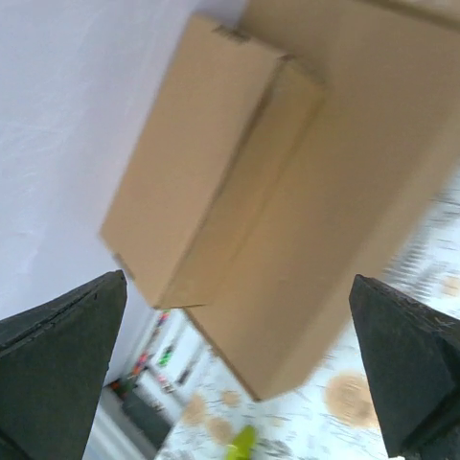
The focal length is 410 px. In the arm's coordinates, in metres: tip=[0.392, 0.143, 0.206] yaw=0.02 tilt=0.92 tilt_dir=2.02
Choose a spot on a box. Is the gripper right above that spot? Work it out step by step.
Box: at (238, 101)
Spot straight below the gripper: (327, 254)
Offset right in the image ≈ -0.046 m
Offset up in the image ≈ 0.090 m
Image right, in the arm's axes = (cos(yaw), sin(yaw)) = (cos(0.02), sin(0.02)) = (1.000, 0.020)
Image up, in the arm's axes = (-sin(yaw), cos(yaw)) = (-0.020, 1.000)
Move = offset right × image right + offset up × image up = -0.046 × (1.000, 0.020) + 0.090 × (-0.020, 1.000) = (-0.048, 0.089) m
Target = tip + move = (0.392, 0.143) + (-0.048, 0.089) = (0.344, 0.232) m
Distance to move = √((-0.048)² + 0.089²) = 0.101 m
Lined up (within 0.02 m)? 0.101 ≥ 0.02, so no
